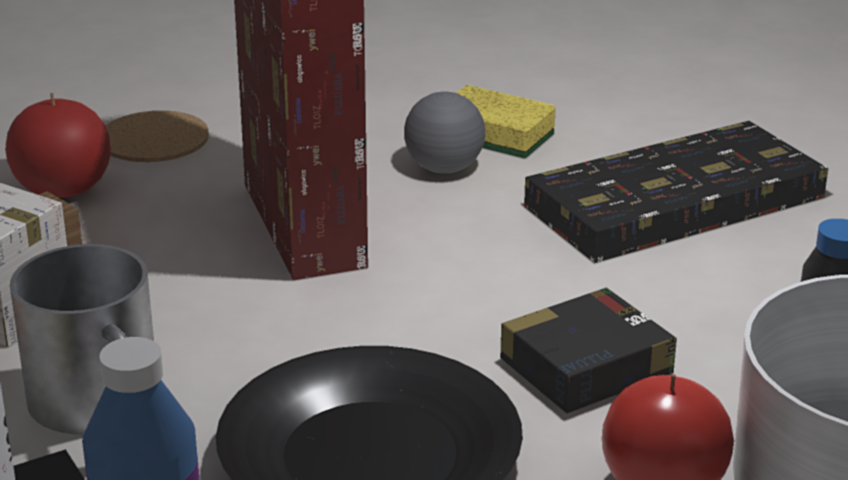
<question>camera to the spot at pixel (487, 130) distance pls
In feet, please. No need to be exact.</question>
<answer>About 4 ft</answer>
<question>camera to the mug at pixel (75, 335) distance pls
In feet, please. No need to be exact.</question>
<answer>About 3 ft</answer>
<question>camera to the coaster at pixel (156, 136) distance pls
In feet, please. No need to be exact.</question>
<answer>About 4 ft</answer>
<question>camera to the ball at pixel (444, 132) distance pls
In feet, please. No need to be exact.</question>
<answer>About 4 ft</answer>
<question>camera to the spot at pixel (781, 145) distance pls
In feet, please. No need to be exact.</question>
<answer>About 4 ft</answer>
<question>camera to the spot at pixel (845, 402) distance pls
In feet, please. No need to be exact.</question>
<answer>About 3 ft</answer>
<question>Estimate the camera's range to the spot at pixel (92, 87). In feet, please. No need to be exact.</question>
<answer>About 5 ft</answer>
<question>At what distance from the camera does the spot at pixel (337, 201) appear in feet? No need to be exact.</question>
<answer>About 4 ft</answer>
